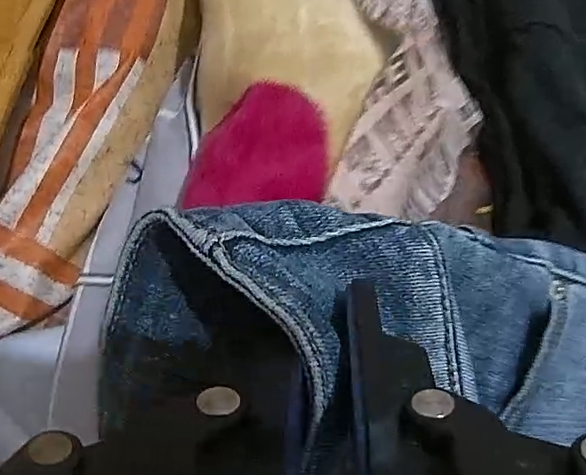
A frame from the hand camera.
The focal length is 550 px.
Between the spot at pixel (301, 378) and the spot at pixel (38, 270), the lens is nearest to the spot at pixel (301, 378).
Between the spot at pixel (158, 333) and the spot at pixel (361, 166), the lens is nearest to the spot at pixel (158, 333).
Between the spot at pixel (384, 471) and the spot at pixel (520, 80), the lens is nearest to the spot at pixel (384, 471).
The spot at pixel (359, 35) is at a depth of 0.199 metres.
